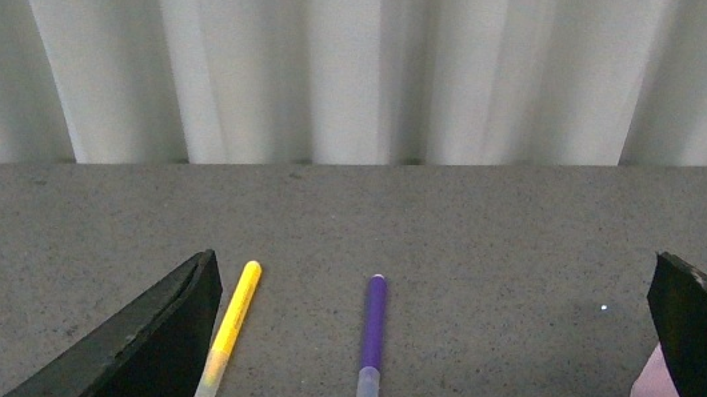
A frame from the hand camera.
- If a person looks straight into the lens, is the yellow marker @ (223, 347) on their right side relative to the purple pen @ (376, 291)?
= yes
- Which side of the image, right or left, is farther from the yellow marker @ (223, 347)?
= right
